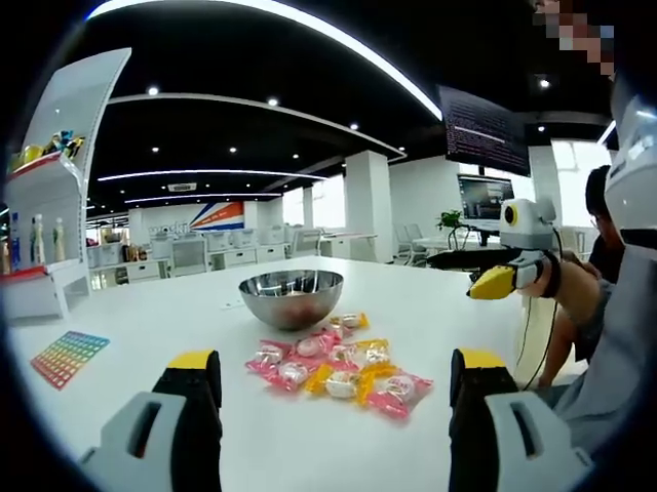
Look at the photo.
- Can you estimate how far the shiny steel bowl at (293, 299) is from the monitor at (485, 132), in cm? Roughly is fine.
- Somewhere around 102 centimetres.
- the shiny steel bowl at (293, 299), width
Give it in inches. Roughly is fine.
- Just about 6 inches.
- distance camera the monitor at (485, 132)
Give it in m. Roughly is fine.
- I'd estimate 0.69 metres.
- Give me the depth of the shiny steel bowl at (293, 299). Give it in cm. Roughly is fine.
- 31 centimetres or so.
